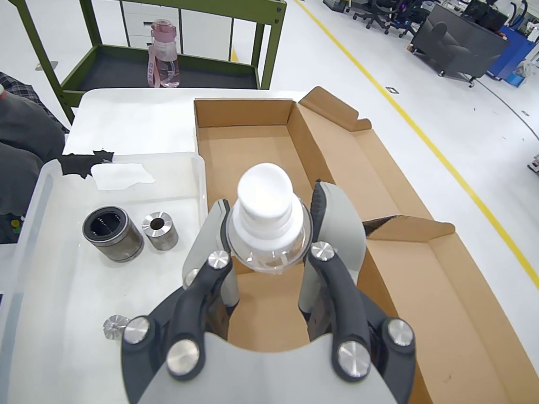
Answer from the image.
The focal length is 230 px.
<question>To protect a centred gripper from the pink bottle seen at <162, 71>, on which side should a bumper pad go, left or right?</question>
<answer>Left</answer>
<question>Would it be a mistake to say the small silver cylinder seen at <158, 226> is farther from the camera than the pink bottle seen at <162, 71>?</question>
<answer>Yes</answer>
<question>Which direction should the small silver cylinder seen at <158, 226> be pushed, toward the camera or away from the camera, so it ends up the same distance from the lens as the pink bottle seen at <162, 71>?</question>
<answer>Away from the camera</answer>
